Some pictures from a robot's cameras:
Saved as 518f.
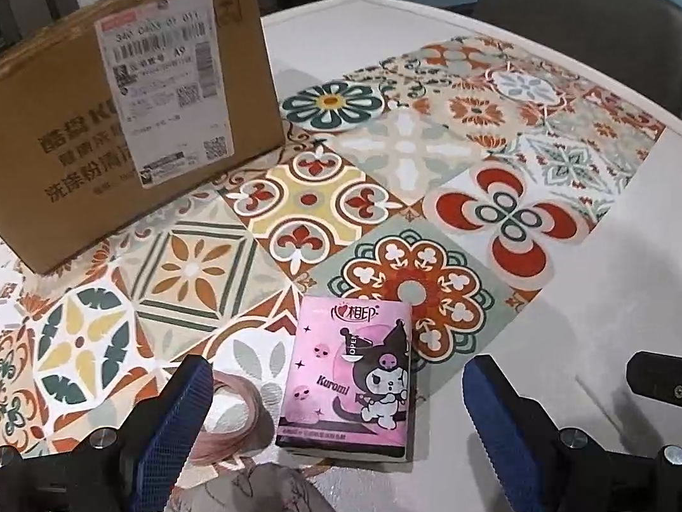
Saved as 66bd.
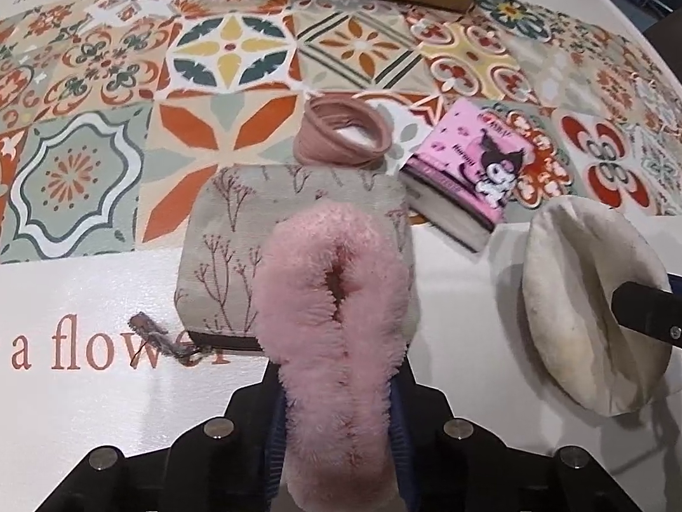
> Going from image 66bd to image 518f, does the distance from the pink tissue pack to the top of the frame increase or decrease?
increase
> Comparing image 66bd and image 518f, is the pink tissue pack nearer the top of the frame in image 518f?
no
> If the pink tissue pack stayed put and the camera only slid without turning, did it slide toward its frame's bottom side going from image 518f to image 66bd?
yes
